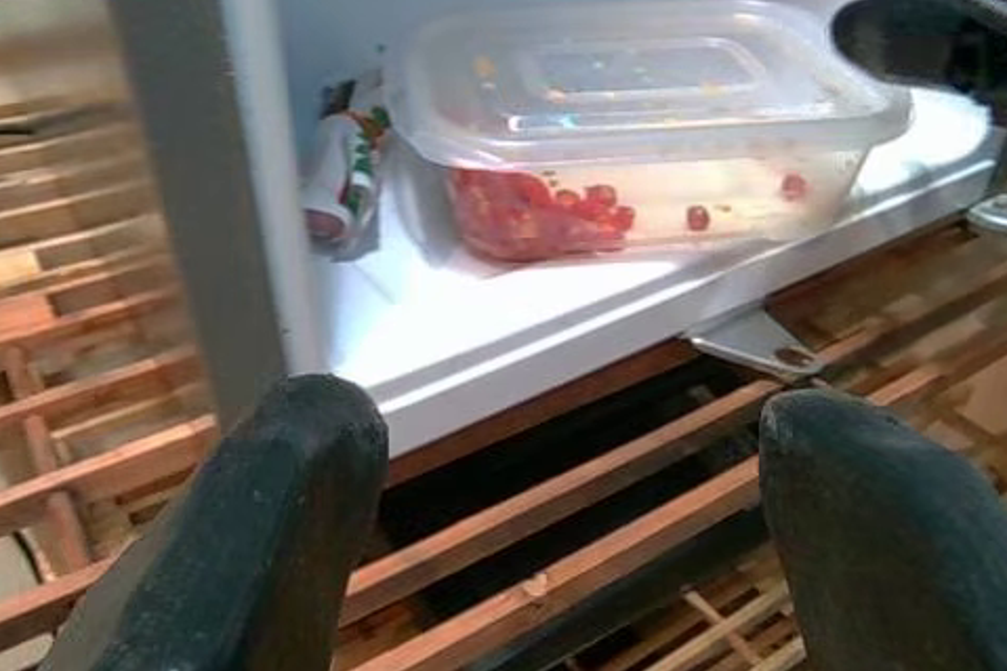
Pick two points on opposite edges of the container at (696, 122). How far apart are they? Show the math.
True span: about 18.9 cm
Opposite edges: (410, 144), (909, 106)
Apparent span = sqrt((909 - 410)^2 + (144 - 106)^2) = 500 px
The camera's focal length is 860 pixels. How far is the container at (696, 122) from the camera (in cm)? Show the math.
Depth = focal length * true span / apparent span = 860 * 18.9 / 500 = 32.5 cm
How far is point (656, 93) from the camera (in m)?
0.328
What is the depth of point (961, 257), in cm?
41.4
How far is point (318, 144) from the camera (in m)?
0.342
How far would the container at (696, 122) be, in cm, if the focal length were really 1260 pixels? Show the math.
Depth = focal length * true span / apparent span = 1260 * 18.9 / 500 = 47.6 cm
